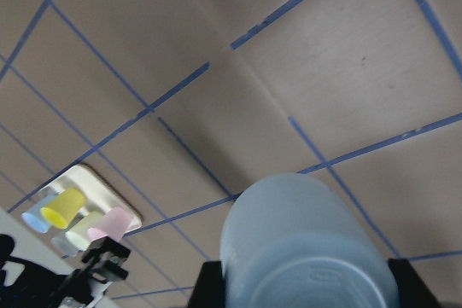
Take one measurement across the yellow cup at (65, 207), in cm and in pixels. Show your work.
Actual size ~ 6.8 cm
Endpoints: (55, 197), (74, 216)
Size in the image = sqrt((74 - 55)**2 + (216 - 197)**2) = 27 px
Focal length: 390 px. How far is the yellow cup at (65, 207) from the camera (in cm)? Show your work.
Depth = focal length * actual size / size in the image = 390 * 6.8 / 27 = 98.2 cm
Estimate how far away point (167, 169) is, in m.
0.825
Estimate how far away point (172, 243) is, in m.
1.027
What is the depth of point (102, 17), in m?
0.629
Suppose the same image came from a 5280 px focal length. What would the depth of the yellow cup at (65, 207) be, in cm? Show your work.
Depth = focal length * actual size / size in the image = 5280 * 6.8 / 27 = 1329.8 cm
